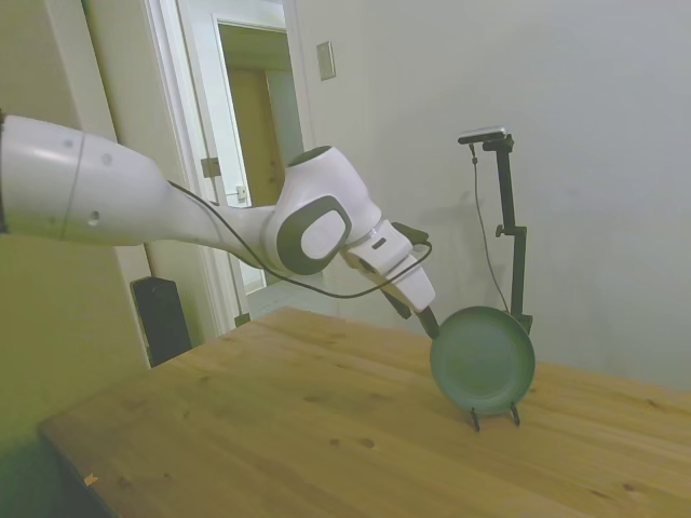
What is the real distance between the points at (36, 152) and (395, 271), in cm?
41.2
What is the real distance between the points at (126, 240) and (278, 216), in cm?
17.7
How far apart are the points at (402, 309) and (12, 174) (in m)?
0.576
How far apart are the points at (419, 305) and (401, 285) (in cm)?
4.3
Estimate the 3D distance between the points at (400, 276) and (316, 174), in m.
0.176
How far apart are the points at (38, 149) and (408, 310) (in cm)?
58.0
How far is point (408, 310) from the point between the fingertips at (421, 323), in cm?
4.1
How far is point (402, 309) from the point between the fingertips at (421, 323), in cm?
4.5
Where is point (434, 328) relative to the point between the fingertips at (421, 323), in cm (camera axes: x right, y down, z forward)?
1.2, 0.1, -5.0
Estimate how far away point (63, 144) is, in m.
0.380
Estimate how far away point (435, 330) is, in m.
0.684
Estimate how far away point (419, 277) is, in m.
0.585
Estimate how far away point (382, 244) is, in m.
0.588
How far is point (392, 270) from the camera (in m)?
0.582
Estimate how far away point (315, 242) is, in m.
0.535
